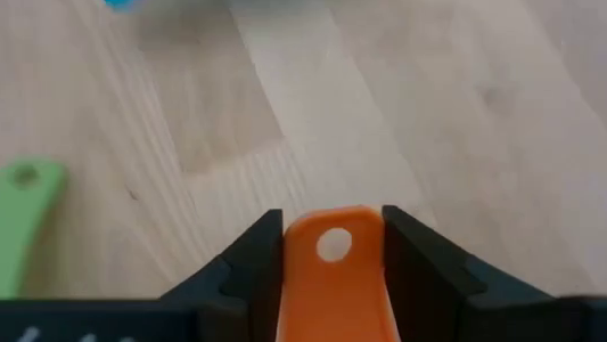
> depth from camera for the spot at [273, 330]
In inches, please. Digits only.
3.3
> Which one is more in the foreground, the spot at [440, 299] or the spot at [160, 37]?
spot at [440, 299]
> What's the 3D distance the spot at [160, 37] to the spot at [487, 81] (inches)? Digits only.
6.2
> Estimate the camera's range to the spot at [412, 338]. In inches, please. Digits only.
3.1
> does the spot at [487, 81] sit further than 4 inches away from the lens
yep
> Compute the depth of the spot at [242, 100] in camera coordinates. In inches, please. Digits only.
6.6
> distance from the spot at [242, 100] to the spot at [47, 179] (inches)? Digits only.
3.5
